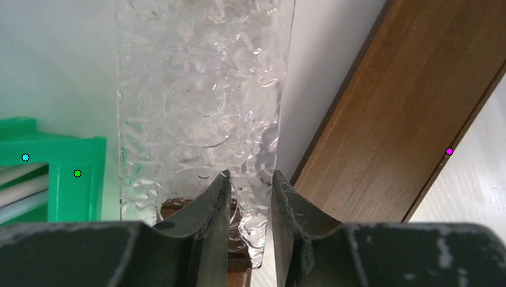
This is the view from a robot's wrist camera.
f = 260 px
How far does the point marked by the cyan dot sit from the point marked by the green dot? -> Roughly 27 millimetres.
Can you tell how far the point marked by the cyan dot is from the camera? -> Depth: 126 millimetres.
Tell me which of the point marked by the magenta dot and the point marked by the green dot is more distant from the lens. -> The point marked by the magenta dot is further away.
